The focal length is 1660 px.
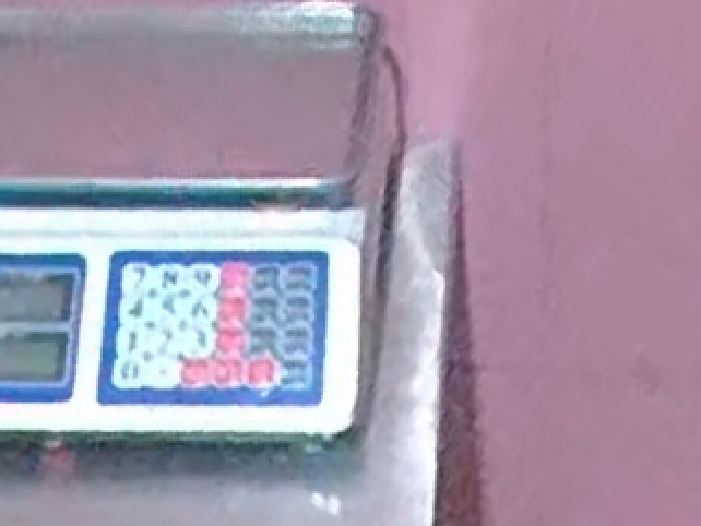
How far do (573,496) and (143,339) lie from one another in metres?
0.533

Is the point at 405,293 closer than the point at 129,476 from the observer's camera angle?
No

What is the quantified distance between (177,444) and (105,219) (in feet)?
0.460

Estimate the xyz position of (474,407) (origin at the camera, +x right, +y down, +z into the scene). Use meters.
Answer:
(0.097, 0.112, 1.285)

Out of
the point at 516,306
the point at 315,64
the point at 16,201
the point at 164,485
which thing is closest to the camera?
the point at 164,485

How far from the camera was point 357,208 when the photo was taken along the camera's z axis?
90.7 centimetres

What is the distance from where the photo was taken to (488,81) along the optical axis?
1163 millimetres

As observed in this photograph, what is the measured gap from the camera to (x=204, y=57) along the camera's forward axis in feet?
3.431

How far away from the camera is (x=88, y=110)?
1.064 meters

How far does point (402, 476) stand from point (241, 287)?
0.131 m

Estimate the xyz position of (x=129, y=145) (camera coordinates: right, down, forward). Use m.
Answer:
(-0.139, -0.074, 1.068)

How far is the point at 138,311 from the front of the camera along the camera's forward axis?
865mm

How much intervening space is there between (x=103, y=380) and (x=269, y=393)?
8.5cm

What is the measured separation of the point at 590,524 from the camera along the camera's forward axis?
1296 millimetres

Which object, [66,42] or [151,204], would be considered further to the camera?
[66,42]

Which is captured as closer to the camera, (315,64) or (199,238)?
(199,238)

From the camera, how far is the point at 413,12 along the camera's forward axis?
1.142 m

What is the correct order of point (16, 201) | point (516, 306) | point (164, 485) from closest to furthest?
1. point (164, 485)
2. point (16, 201)
3. point (516, 306)

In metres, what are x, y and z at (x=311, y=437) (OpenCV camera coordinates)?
(-0.020, 0.089, 0.846)

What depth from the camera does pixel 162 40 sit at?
1046 millimetres

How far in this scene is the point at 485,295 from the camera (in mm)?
1244

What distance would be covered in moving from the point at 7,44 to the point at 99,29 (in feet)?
0.193
